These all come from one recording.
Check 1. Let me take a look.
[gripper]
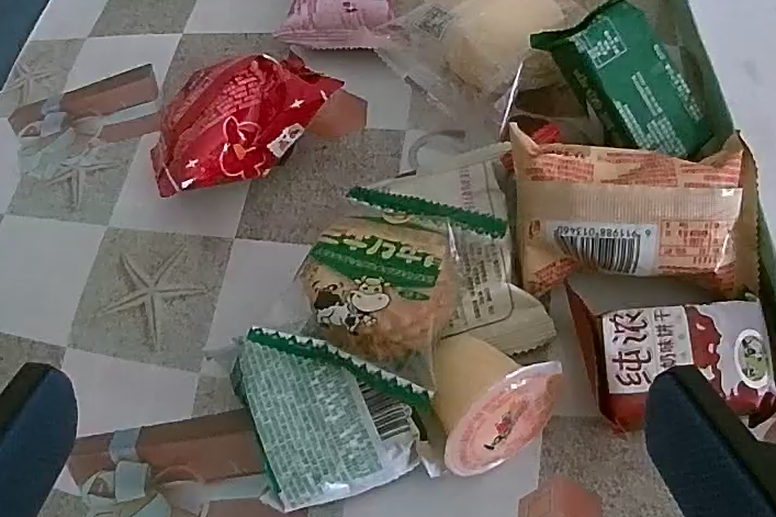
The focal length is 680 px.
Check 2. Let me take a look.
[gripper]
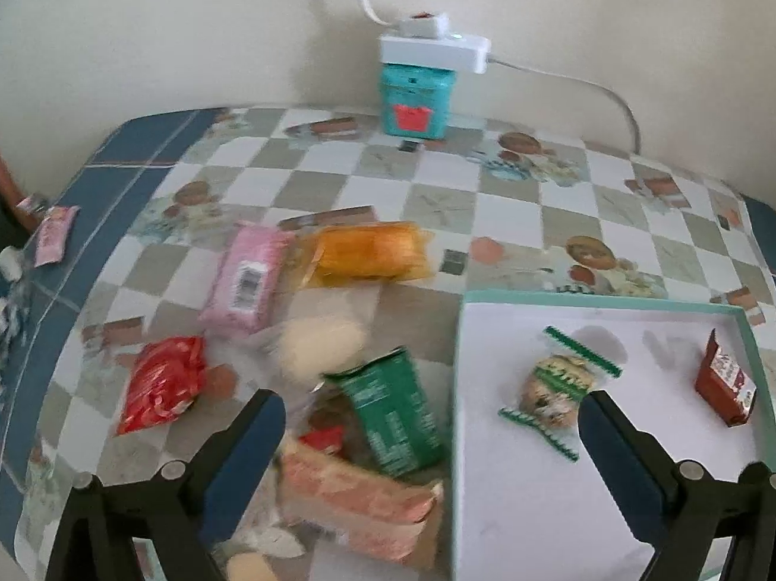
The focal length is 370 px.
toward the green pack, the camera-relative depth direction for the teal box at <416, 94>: closer
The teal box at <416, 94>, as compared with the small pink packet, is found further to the right in the image.
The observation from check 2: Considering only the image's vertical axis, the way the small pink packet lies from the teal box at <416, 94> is down.
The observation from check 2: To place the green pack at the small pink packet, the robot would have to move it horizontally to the left in the image.
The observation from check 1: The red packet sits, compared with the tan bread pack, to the left in the photo.
